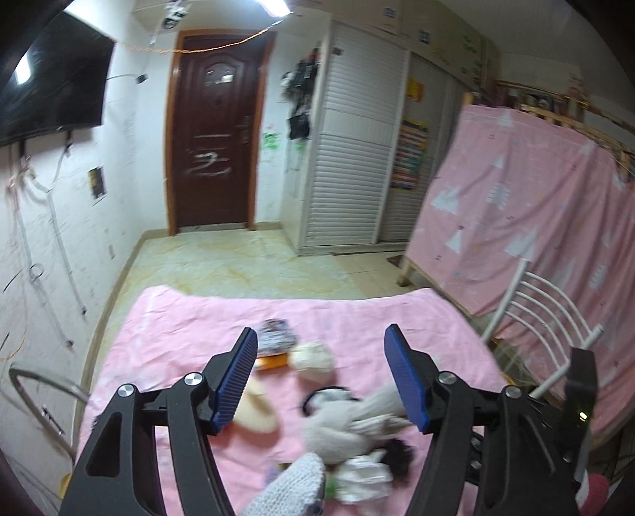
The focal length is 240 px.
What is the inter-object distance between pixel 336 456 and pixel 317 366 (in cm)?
11.2

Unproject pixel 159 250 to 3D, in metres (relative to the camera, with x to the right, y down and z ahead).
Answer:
(-1.426, -0.179, 1.841)

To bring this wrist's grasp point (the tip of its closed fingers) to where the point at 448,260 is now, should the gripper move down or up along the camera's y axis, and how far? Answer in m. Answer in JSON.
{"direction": "up", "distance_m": 0.098}

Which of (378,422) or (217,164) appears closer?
(378,422)

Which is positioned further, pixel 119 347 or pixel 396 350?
pixel 119 347

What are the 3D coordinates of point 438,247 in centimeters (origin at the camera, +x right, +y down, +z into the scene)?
(80.2, -15.8, 149.9)

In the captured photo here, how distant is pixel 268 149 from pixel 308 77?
33.67 inches

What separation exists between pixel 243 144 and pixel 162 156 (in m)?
0.769

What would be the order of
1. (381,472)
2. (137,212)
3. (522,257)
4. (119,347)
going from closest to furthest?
(381,472)
(119,347)
(522,257)
(137,212)

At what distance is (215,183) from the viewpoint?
6.802ft

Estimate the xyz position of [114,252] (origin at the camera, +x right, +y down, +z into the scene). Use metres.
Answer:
(-1.451, -0.128, 1.274)

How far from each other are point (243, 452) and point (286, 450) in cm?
4.3

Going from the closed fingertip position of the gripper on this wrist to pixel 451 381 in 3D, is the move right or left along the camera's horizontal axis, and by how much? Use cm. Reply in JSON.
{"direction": "right", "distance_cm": 4.5}

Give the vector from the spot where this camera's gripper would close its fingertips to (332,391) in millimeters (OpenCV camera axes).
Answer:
(15, 91, 102)

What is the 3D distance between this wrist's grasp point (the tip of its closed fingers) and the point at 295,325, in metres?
0.229

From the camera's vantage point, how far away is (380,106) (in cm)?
158.9

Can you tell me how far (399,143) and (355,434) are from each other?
2.227 meters

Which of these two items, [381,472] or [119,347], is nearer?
[381,472]

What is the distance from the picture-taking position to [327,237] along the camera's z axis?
2.099 metres

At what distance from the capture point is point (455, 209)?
1.378 metres

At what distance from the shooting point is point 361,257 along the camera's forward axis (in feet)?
7.285

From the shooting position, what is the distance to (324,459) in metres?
0.159

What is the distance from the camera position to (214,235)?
2.209 meters

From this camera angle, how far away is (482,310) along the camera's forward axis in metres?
1.204

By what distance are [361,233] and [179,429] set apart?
87.65 inches

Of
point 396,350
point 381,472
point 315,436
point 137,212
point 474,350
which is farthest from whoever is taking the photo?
point 137,212

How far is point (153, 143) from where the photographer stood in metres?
1.576
